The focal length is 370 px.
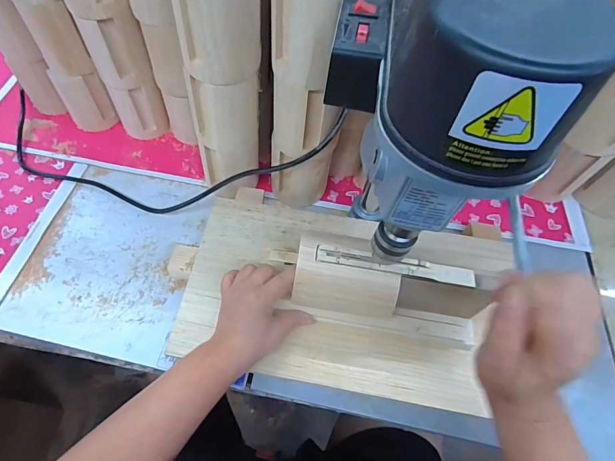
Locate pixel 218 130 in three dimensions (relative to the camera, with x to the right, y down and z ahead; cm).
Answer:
(-10.4, -11.4, 41.7)

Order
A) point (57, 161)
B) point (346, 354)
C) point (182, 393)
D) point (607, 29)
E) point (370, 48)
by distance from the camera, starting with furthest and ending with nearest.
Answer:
point (57, 161), point (346, 354), point (182, 393), point (370, 48), point (607, 29)

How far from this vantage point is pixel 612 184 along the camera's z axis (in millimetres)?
537

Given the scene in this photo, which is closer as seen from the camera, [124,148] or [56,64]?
[56,64]

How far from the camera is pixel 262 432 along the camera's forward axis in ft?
3.270

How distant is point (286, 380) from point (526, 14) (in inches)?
14.75

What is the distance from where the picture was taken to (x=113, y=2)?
1.324ft

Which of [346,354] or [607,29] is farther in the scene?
[346,354]

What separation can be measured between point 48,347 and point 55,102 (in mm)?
382

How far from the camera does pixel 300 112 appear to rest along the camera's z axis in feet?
1.282

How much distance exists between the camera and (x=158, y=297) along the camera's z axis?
44.1 centimetres

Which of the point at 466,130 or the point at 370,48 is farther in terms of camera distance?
the point at 370,48

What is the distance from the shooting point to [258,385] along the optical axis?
0.408 m

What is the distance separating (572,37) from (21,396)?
134.4 centimetres

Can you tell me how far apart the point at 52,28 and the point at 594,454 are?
77.5 cm

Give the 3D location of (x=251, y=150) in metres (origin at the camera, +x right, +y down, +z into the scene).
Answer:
(-0.076, -0.104, 0.479)

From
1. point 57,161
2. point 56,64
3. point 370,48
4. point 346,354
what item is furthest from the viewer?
point 57,161

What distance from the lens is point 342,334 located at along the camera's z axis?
1.343 feet

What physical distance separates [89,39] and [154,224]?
0.248m

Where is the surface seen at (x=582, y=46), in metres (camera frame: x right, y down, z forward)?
(0.104, -0.071, 0.156)

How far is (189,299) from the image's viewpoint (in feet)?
1.370

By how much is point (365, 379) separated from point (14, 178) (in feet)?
1.825

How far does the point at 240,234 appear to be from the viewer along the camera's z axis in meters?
0.466
